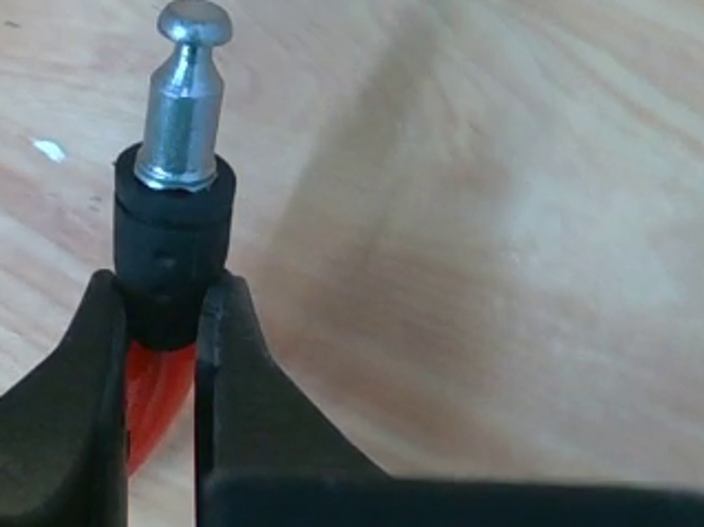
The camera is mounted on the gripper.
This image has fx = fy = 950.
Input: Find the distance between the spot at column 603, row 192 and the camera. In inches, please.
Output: It's 7.0in away.
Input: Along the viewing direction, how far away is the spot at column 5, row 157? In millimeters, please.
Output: It's about 186mm away.
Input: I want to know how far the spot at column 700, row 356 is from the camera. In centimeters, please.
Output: Maybe 18.0cm.
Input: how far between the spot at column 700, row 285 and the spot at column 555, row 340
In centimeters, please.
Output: Just about 2.7cm.
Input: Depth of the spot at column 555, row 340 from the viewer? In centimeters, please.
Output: Looks like 18.2cm.
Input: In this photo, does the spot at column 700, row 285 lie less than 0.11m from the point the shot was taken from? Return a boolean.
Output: false
